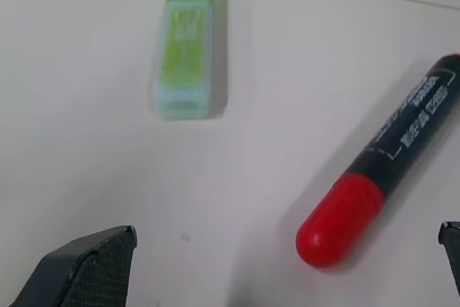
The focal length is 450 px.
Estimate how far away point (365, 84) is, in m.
0.204
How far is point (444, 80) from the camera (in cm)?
18.6
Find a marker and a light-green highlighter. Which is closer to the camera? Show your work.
Marker: at (354, 202), depth ~ 15.0 cm
Light-green highlighter: at (182, 83), depth ~ 19.2 cm
Depths: 15.0 < 19.2
Answer: marker
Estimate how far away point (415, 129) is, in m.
0.170
